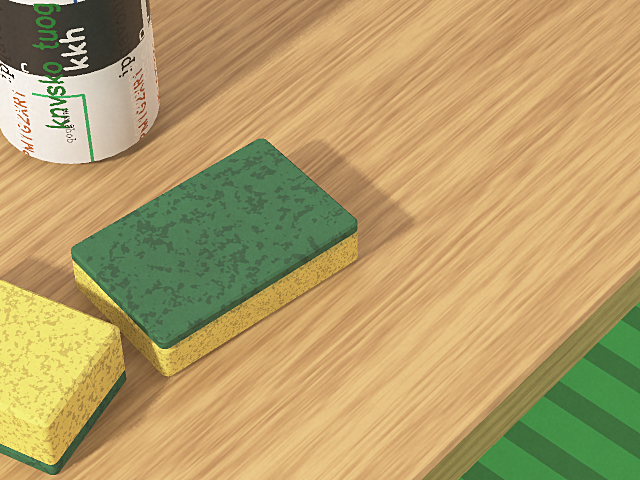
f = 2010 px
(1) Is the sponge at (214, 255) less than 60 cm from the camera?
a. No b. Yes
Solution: a
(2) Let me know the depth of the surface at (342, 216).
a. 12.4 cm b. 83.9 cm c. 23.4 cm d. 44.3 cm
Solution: b
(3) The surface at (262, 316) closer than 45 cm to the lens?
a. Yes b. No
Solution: b
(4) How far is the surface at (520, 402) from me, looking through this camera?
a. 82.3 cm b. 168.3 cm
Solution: a
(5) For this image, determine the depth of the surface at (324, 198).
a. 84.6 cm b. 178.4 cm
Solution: a
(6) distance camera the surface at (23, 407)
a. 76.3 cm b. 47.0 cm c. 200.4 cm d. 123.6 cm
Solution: a
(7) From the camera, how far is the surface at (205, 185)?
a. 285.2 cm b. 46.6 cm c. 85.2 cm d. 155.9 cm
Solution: c
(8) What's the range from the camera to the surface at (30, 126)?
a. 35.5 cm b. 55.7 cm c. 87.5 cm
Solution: c
